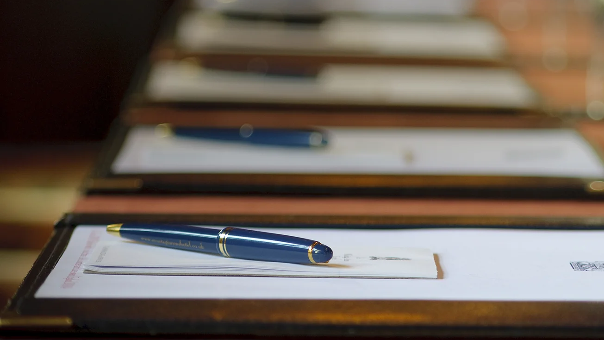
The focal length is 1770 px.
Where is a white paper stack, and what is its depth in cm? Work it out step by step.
Position in the image: (371, 152)
Endpoints: (119, 152), (597, 156)
Apparent size = √((597 − 119)² + (156 − 152)²) = 478 px
True size ≈ 38.4 cm
Depth = focal length × true size ÷ apparent size = 1770 × 38.4 ÷ 478 = 142.2 cm
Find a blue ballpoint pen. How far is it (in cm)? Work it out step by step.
Position in the image: (227, 241)
Endpoints: (106, 228), (332, 254)
Apparent size = √((332 − 106)² + (254 − 228)²) = 227 px
True size ≈ 13.5 cm
Depth = focal length × true size ÷ apparent size = 1770 × 13.5 ÷ 227 = 105.3 cm
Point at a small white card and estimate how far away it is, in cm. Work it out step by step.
Position in the image: (247, 267)
Endpoints: (89, 261), (436, 264)
Apparent size = √((436 − 89)² + (264 − 261)²) = 347 px
True size ≈ 20.7 cm
Depth = focal length × true size ÷ apparent size = 1770 × 20.7 ÷ 347 = 105.6 cm
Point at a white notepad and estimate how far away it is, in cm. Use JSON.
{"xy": [451, 252], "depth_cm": 109.9}
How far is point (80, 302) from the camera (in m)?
0.98
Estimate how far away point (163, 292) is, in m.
1.00
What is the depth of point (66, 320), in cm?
95.5
